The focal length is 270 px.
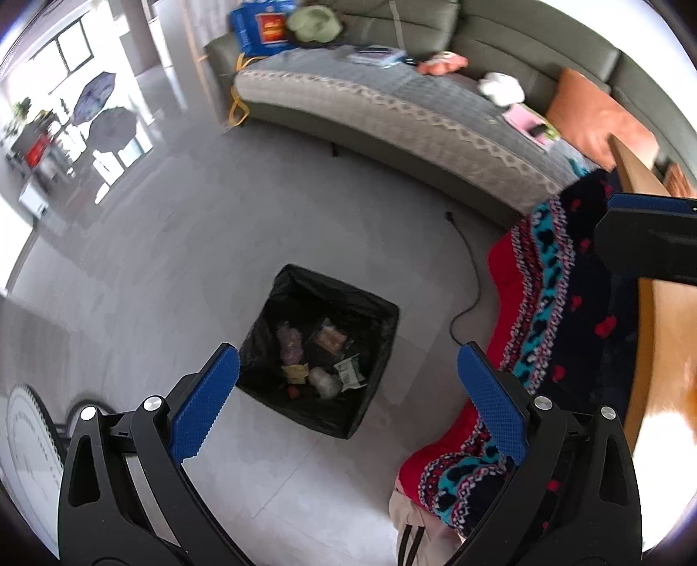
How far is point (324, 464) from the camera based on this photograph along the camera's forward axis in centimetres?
63.0

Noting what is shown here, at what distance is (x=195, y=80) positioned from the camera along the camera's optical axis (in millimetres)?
919

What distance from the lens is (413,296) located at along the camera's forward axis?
851mm

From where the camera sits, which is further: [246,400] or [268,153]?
[268,153]

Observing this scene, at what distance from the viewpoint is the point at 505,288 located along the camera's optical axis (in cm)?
69.6

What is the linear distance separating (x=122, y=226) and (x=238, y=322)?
0.954 meters

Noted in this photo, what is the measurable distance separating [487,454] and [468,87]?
1.124 metres

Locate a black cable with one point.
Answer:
[478, 279]

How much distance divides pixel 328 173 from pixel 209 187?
558mm

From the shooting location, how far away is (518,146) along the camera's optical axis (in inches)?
23.59

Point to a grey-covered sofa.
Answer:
(414, 109)

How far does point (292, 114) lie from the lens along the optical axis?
0.928 m

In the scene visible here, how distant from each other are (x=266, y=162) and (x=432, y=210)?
77.1 centimetres

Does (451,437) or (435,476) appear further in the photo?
(451,437)

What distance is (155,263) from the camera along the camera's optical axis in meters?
0.909

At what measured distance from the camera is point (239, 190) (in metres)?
1.054

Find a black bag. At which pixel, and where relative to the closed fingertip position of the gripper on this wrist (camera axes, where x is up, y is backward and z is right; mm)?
[325, 357], offset (-191, -614, -72)

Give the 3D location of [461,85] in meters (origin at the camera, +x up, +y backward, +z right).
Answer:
(0.711, -0.743, 0.409)

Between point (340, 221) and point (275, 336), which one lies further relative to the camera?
point (340, 221)

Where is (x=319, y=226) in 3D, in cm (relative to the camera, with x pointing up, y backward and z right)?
(19.1, -96.6, -11.3)
